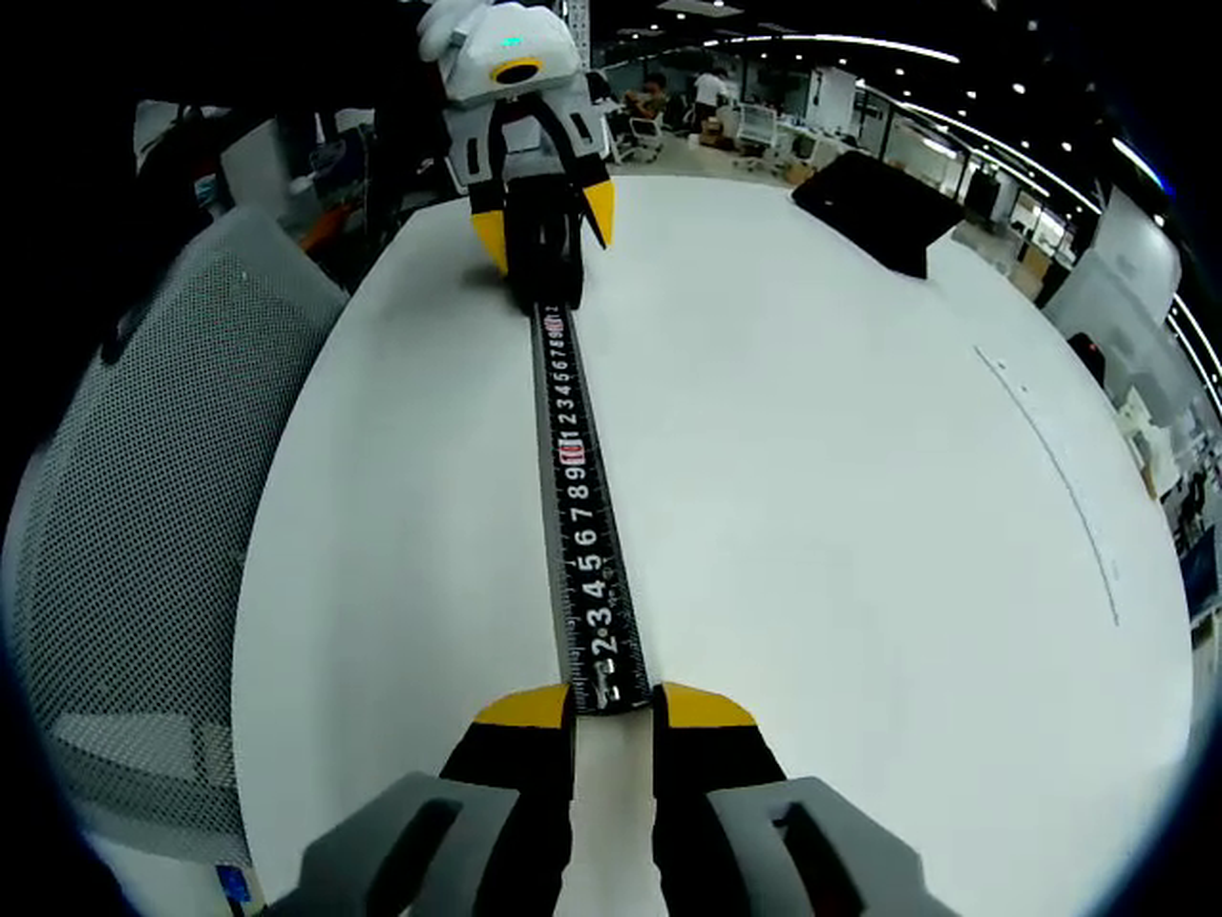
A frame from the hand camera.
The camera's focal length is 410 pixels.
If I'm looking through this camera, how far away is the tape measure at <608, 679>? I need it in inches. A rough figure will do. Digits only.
5
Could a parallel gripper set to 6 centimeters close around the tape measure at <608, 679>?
Yes
